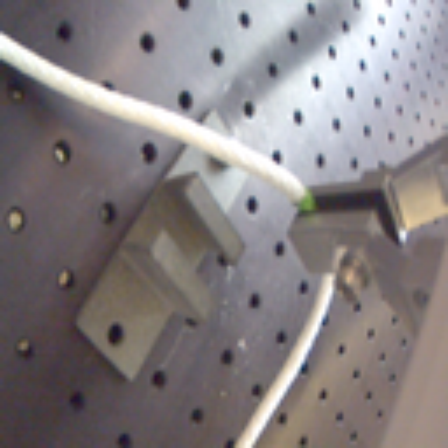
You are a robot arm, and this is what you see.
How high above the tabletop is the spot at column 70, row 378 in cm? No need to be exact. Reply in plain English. Relative to the tabletop, the height of the spot at column 70, row 378 is 0 centimeters.
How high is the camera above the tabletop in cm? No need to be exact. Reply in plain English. The lens's height over the tabletop is 14 centimeters.
